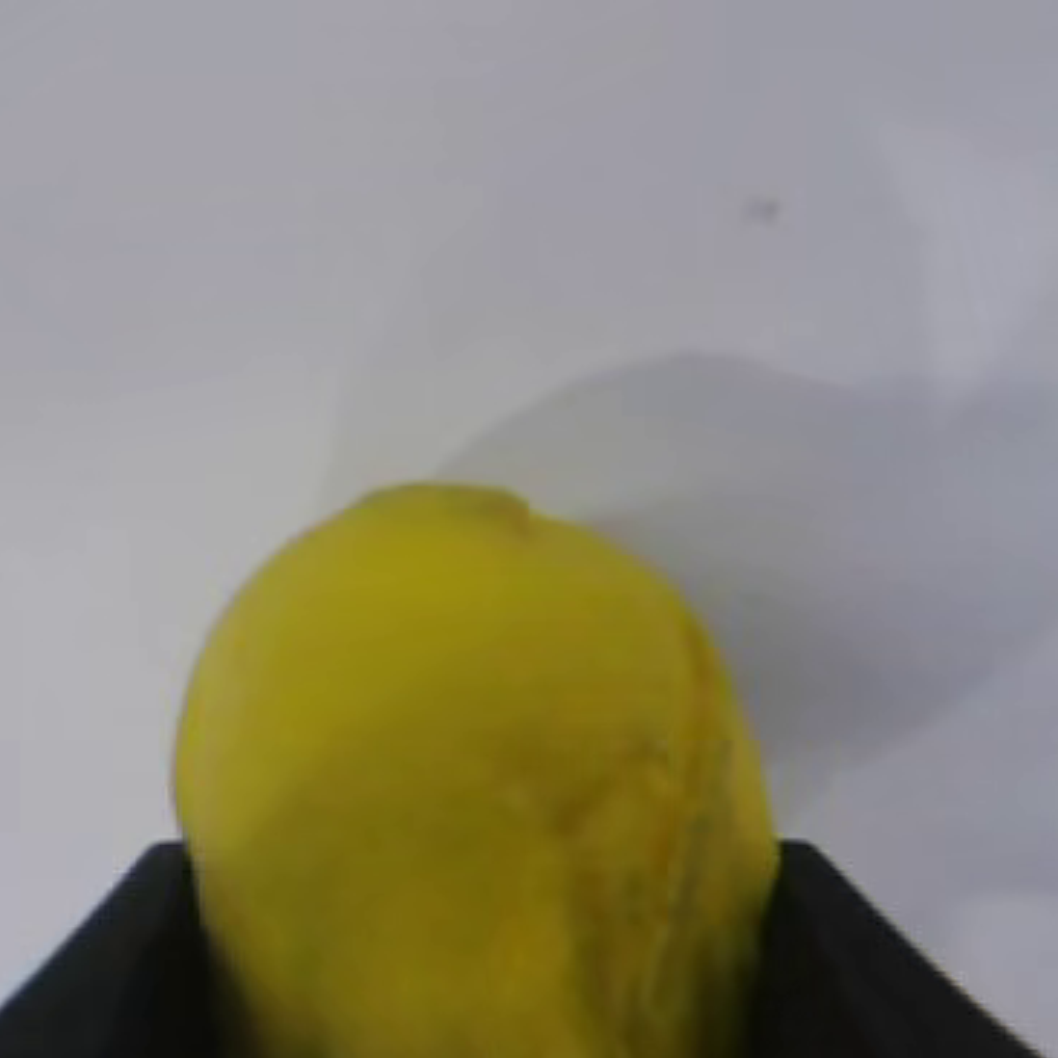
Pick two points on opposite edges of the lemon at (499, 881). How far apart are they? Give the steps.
Physical size ≈ 4.5 cm
Edge pixels: (210, 933), (774, 832)
Apparent size = √((774 - 210)² + (933 - 832)²) = 573 px
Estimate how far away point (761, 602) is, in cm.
14.1
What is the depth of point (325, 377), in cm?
13.4
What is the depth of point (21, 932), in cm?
15.4
